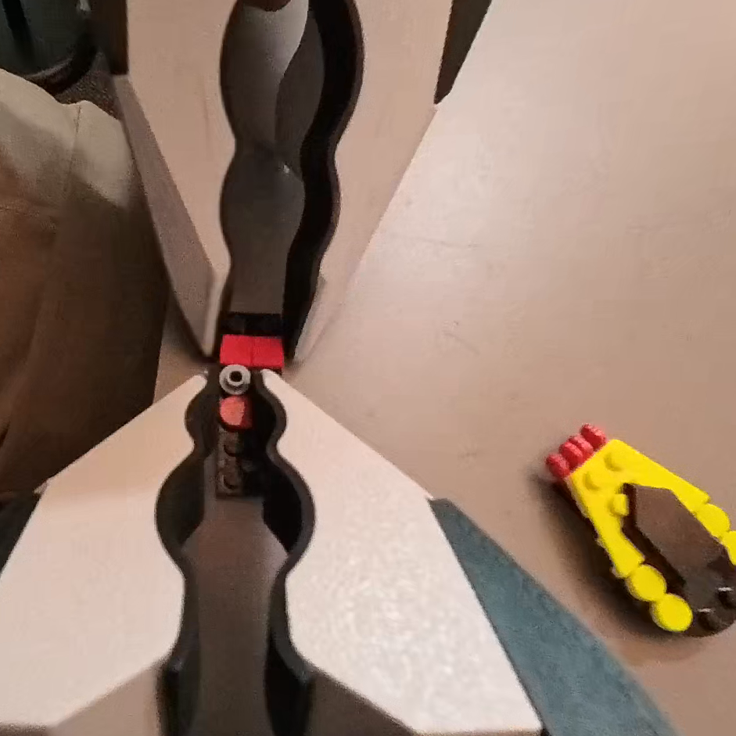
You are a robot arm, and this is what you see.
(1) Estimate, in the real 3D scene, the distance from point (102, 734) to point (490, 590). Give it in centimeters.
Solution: Roughly 4.9 cm in a straight line.
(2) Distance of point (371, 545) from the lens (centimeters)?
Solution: Looks like 8.6 cm.
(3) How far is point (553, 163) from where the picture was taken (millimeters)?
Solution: That's 212 mm.
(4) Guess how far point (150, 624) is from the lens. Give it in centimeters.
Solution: It's 6.8 cm away.
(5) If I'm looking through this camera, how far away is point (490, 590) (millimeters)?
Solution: It's roughly 82 mm from the lens.
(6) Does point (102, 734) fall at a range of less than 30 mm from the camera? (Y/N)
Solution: N
